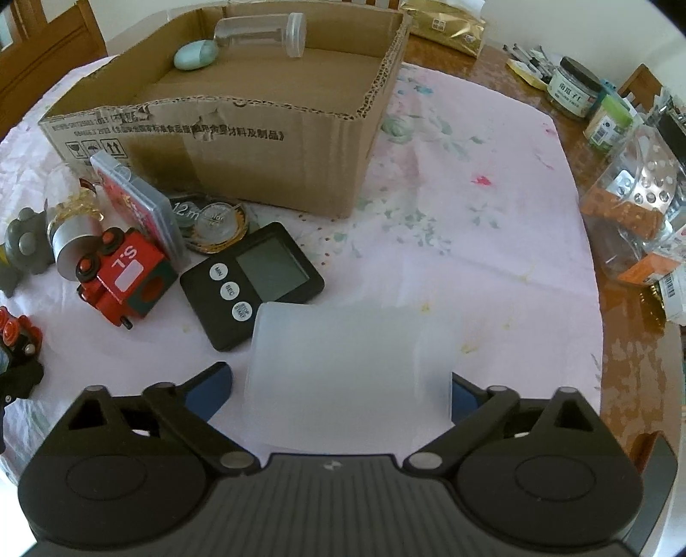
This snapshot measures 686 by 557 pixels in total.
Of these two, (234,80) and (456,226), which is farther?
(234,80)

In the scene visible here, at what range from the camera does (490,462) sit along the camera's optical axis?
0.052m

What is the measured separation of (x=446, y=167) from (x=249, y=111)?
0.529ft

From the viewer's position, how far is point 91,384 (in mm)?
144

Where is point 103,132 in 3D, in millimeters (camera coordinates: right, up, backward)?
(-149, 104, -145)

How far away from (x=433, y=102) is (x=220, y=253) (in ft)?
0.824

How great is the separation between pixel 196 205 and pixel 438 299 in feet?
0.524

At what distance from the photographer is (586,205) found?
218 mm

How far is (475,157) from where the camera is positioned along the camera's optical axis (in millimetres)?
234

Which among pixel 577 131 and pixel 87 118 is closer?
pixel 87 118

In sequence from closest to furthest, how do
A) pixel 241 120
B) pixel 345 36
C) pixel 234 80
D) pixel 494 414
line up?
pixel 494 414
pixel 241 120
pixel 234 80
pixel 345 36

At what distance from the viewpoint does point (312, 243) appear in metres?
0.189

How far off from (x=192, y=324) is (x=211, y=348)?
0.060ft

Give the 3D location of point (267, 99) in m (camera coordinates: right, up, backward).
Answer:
(-0.055, 0.161, -0.224)

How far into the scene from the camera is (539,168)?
0.241 meters

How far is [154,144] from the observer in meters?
0.153

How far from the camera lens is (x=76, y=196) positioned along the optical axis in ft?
0.511

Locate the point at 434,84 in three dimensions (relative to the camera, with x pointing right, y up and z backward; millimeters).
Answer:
(110, 231, -281)

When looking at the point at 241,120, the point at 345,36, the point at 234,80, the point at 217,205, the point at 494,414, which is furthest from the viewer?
the point at 345,36

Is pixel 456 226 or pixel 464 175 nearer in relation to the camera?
pixel 456 226

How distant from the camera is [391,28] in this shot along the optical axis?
9.54 inches

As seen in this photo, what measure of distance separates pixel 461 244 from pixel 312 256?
0.320 ft

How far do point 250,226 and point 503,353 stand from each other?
0.173 metres
